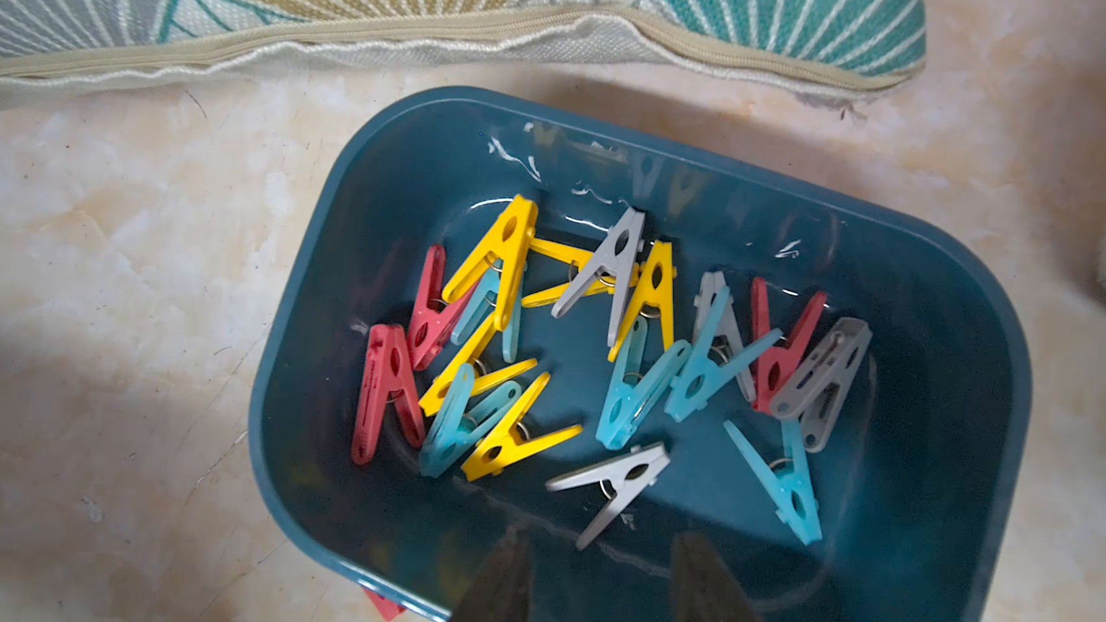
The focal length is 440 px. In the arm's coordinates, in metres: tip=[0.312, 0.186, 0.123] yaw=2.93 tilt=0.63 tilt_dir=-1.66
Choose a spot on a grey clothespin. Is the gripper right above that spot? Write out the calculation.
Grey clothespin: at (627, 472)
Going straight down, the gripper lands at: (617, 485)
Gap right in the image ~ 0.005 m
Gap up in the image ~ 0.005 m
Image right, in the arm's axes = (cos(yaw), sin(yaw)) = (cos(2.93), sin(2.93)) = (-0.978, 0.210)
Image up, in the arm's axes = (-sin(yaw), cos(yaw)) = (-0.210, -0.978)
Move = gap right * image right + gap up * image up = 0.005 * (-0.978, 0.210) + 0.005 * (-0.210, -0.978) = (-0.006, -0.004) m
Goal = tip + move = (0.312, 0.186) + (-0.006, -0.004) = (0.306, 0.182) m
Length of the move = sqrt((-0.006)**2 + (-0.004)**2) = 0.007 m
Lined up (within 0.02 m)? 0.007 < 0.02, so yes
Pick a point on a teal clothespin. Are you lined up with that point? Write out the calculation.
Teal clothespin: at (701, 377)
Going straight down, the gripper lands at: (617, 485)
Gap right in the image ~ 0.037 m
Gap up in the image ~ 0.044 m
Image right, in the arm's axes = (cos(yaw), sin(yaw)) = (cos(2.93), sin(2.93)) = (-0.978, 0.210)
Image up, in the arm's axes = (-sin(yaw), cos(yaw)) = (-0.210, -0.978)
Move = gap right * image right + gap up * image up = 0.037 * (-0.978, 0.210) + 0.044 * (-0.210, -0.978) = (-0.045, -0.035) m
Goal = tip + move = (0.312, 0.186) + (-0.045, -0.035) = (0.267, 0.151) m
Length of the move = sqrt((-0.045)**2 + (-0.035)**2) = 0.057 m
Lined up (within 0.02 m)? 0.057 >= 0.02, so no
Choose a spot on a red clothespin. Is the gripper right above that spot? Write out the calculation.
Red clothespin: at (386, 372)
Going straight down, the gripper lands at: (617, 485)
Gap right in the image ~ -0.102 m
Gap up in the image ~ 0.046 m
Image right, in the arm's axes = (cos(yaw), sin(yaw)) = (cos(2.93), sin(2.93)) = (-0.978, 0.210)
Image up, in the arm's axes = (-sin(yaw), cos(yaw)) = (-0.210, -0.978)
Move = gap right * image right + gap up * image up = -0.102 * (-0.978, 0.210) + 0.046 * (-0.210, -0.978) = (0.090, -0.066) m
Goal = tip + move = (0.312, 0.186) + (0.090, -0.066) = (0.402, 0.120) m
Length of the move = sqrt(0.090**2 + (-0.066)**2) = 0.112 m
Lined up (within 0.02 m)? 0.112 >= 0.02, so no
